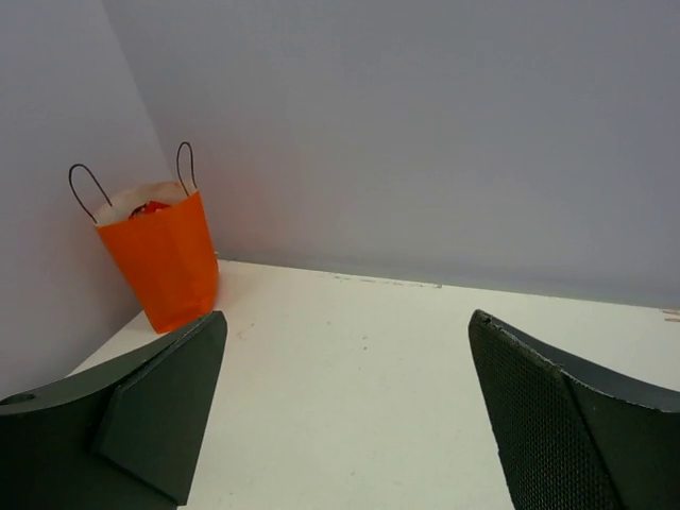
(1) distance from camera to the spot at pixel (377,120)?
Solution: About 77.8 centimetres.
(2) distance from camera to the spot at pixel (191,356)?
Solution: About 11.7 centimetres.
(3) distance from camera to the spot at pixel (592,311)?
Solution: About 73.7 centimetres.
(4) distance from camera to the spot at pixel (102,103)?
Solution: About 89.1 centimetres.
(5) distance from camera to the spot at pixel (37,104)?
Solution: About 77.8 centimetres.
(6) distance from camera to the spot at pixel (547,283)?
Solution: About 81.6 centimetres.
